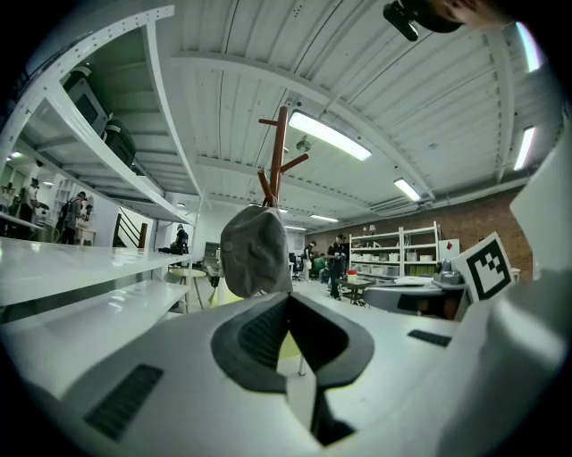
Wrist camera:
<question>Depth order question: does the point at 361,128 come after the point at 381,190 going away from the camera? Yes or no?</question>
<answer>no</answer>
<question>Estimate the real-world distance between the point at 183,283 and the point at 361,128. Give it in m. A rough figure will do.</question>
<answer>About 3.1 meters.</answer>
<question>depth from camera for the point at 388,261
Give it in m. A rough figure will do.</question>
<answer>The point at 388,261 sits about 3.2 meters away.</answer>
